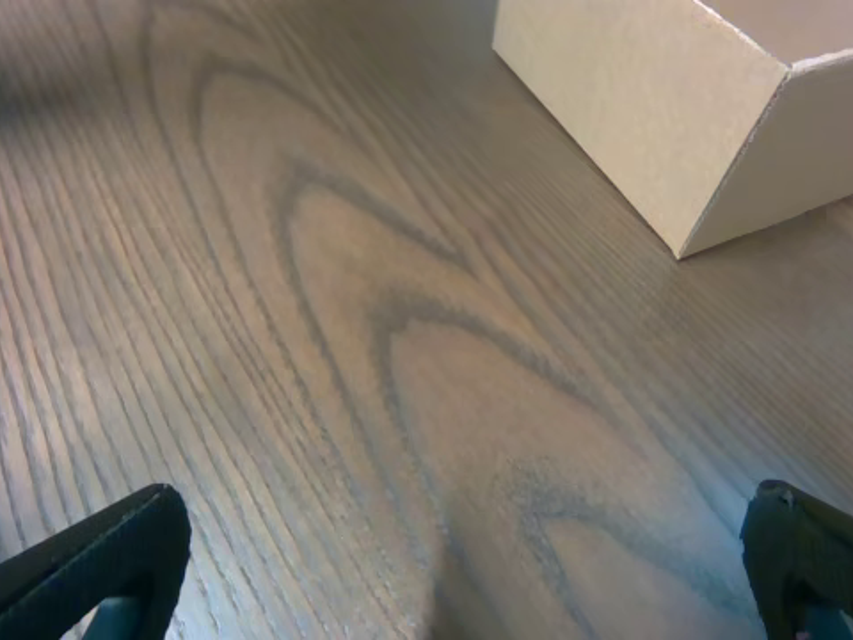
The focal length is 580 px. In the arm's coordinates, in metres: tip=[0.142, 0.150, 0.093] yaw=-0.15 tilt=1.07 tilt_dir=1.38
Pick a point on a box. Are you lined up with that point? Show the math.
Box: at (741, 105)
Going straight down, the gripper lands at: (435, 629)
Error right in the picture ≈ 0.112 m
Error up in the picture ≈ 0.173 m
Picture right, in the arm's axes = (cos(yaw), sin(yaw)) = (cos(-0.15), sin(-0.15)) = (0.989, -0.149)
Picture up, in the arm's axes = (-sin(yaw), cos(yaw)) = (0.149, 0.989)
Move = error right × picture right + error up × picture up = 0.112 × (0.989, -0.149) + 0.173 × (0.149, 0.989) = (0.137, 0.154) m
Target = tip + move = (0.142, 0.150) + (0.137, 0.154) = (0.279, 0.304) m
Length of the move = √(0.137² + 0.154²) = 0.206 m
Lined up (within 0.02 m)? 0.206 ≥ 0.02, so no
